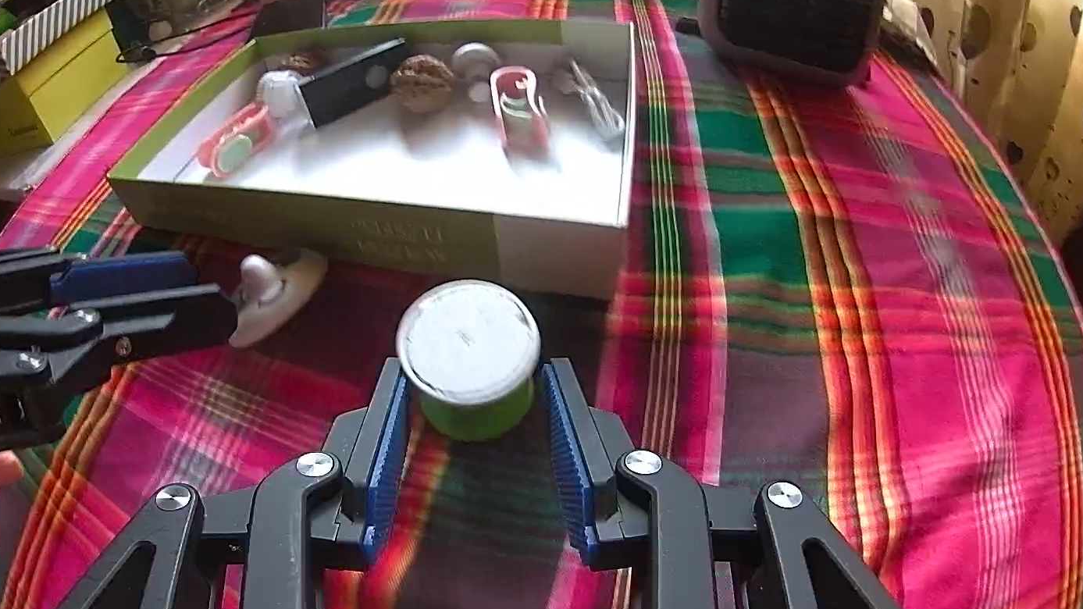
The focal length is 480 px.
What width must the gripper clear to close on the green spool at 468,342? 3.3cm
From the camera, how far is the plaid cloth? Its depth is about 13.4cm.
